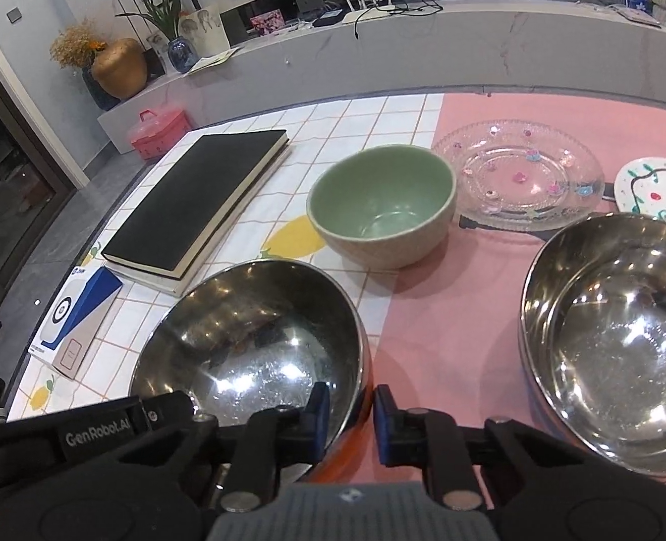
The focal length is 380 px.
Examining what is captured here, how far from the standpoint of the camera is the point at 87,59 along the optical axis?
1.544 meters

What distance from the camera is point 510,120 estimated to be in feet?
1.049

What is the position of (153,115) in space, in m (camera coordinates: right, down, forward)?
(-0.885, -0.776, 1.603)

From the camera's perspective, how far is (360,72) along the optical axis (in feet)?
4.301

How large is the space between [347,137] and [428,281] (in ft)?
0.716

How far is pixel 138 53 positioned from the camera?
160.0 cm

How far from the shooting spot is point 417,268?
0.827 feet

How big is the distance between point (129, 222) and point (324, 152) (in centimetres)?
22.7

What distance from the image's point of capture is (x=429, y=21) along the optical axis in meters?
1.074

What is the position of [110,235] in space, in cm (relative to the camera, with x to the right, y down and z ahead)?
(-29.5, -5.2, 43.9)

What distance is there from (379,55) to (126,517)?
57.66 inches

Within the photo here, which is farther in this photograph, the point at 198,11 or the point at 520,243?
the point at 198,11

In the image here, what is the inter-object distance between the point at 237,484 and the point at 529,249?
0.236 metres

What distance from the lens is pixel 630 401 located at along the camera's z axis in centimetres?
12.5

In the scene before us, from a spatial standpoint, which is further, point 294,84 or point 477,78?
point 294,84

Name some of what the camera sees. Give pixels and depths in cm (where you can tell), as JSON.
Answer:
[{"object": "black book", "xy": [202, 205], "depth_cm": 35.0}, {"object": "green ceramic bowl", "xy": [384, 205], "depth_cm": 27.5}, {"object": "pink mat", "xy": [459, 306], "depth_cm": 22.3}, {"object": "clear glass plate", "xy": [520, 175]}]

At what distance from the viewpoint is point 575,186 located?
24.9cm

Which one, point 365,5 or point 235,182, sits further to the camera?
point 365,5
